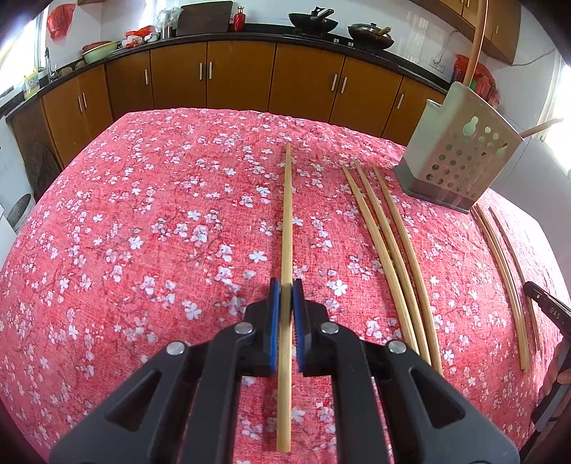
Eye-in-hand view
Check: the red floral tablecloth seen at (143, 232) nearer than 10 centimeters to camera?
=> nope
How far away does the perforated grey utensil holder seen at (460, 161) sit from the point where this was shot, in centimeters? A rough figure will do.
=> 17 centimeters
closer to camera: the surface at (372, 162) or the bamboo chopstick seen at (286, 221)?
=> the bamboo chopstick seen at (286, 221)
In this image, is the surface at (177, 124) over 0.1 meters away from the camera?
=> yep
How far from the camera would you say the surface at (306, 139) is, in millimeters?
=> 258 millimeters
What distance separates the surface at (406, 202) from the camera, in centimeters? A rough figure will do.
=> 22 centimeters
